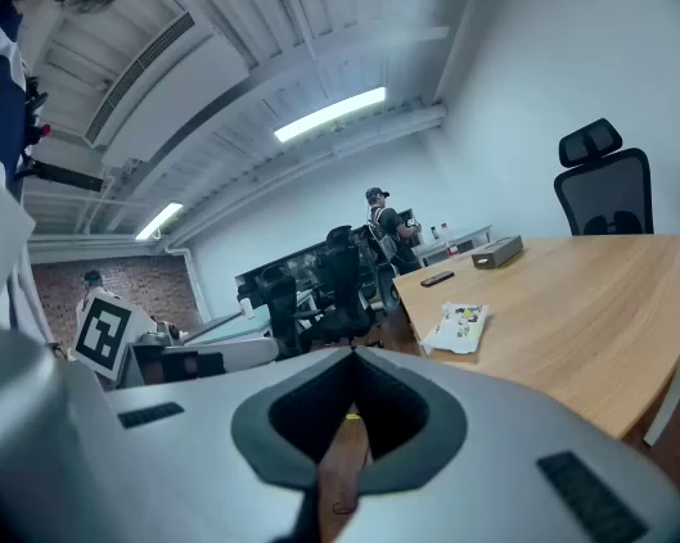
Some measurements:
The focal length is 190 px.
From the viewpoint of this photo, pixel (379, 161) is 285 cm away.
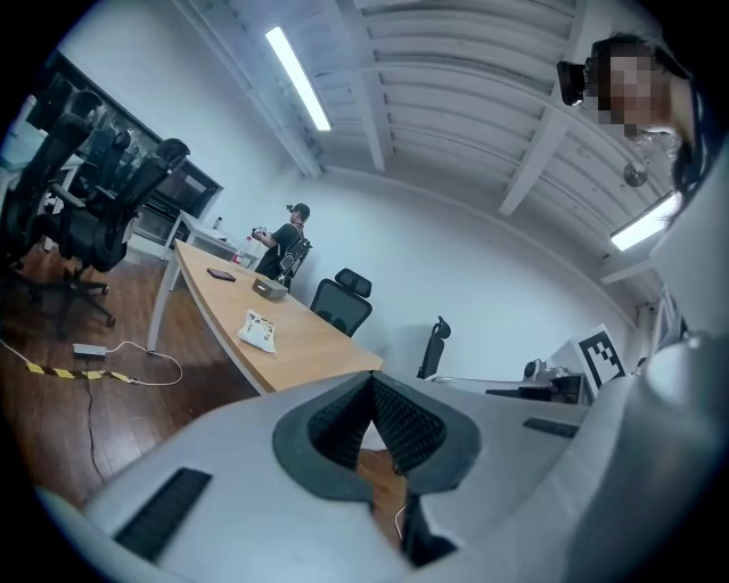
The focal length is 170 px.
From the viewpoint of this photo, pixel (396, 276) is 194 cm away.
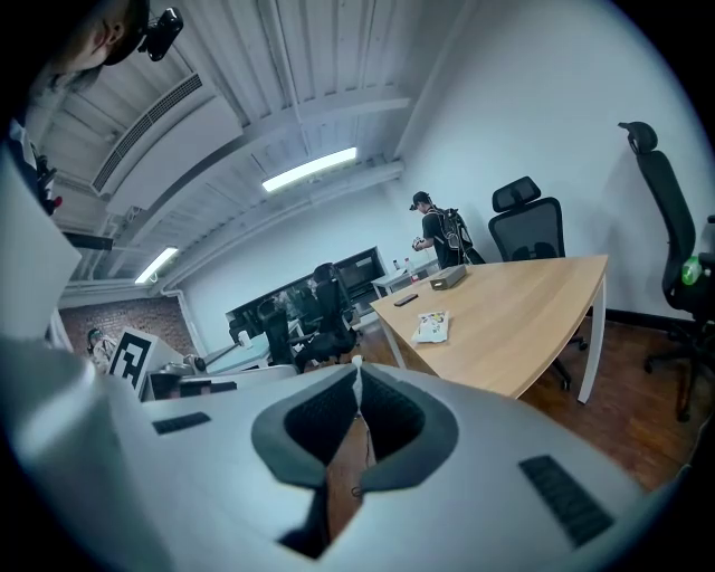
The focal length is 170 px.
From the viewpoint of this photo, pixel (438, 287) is 94 cm away.
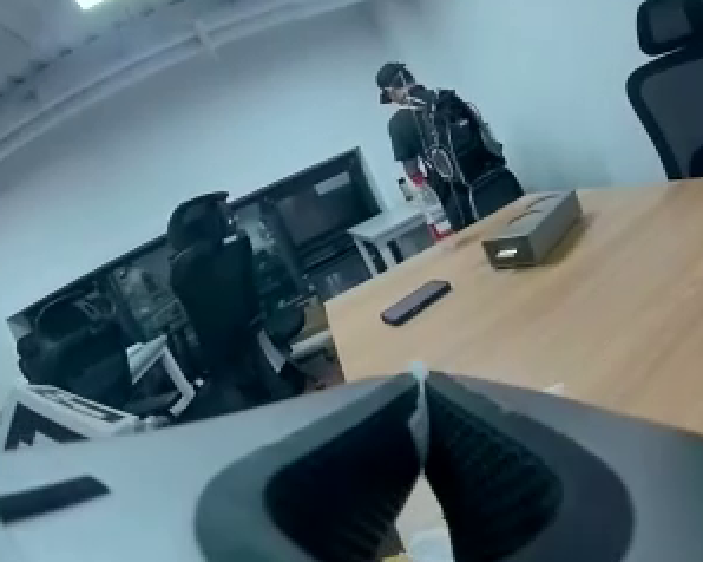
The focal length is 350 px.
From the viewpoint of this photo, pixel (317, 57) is 265 cm away.
